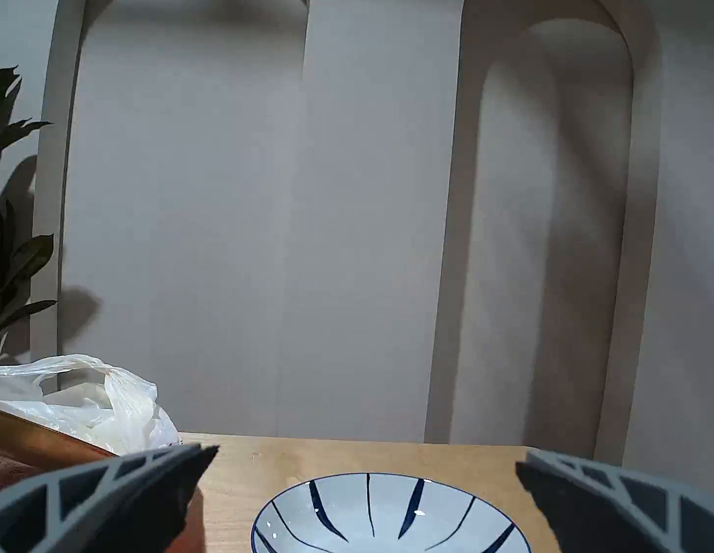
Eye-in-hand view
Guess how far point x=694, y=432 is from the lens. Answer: In this image, the depth of point x=694, y=432 is roughly 5.8 feet.
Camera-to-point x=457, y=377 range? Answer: The distance from the camera to point x=457, y=377 comes out to 6.0 feet.
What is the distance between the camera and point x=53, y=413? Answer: The estimated depth of point x=53, y=413 from the camera is 1.6 feet.
